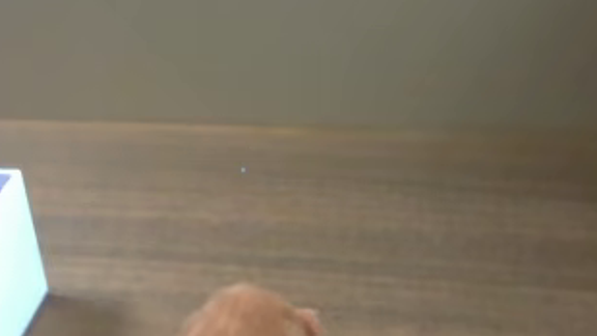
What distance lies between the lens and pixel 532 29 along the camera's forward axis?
1.932ft

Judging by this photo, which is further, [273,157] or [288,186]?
[273,157]

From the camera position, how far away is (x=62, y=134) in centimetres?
62.4

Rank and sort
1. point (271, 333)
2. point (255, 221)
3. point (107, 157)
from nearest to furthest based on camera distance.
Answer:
point (271, 333) < point (255, 221) < point (107, 157)

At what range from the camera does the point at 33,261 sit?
0.381 metres

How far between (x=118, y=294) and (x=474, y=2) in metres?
0.402

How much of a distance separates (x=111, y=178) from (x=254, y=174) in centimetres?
12.5

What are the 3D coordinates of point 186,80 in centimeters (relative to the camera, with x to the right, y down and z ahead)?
(-11.3, -8.9, 62.5)

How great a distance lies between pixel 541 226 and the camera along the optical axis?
489mm

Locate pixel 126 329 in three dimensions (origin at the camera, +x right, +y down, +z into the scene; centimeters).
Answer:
(-10.5, 9.8, 37.9)

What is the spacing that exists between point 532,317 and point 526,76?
292mm

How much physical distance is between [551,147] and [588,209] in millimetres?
114

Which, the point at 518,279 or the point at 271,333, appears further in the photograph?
the point at 518,279

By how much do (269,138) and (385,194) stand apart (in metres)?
0.146

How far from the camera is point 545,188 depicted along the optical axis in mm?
541

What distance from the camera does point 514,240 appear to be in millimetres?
472

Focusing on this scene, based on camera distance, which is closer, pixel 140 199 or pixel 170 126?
pixel 140 199

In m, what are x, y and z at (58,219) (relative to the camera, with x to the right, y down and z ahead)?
(-0.188, 0.040, 0.487)

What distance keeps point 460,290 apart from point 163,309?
0.194m

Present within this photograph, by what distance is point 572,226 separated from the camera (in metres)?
0.490

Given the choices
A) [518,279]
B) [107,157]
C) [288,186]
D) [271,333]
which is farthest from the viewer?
[107,157]

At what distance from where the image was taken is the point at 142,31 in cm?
60.1

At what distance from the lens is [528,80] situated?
614 millimetres
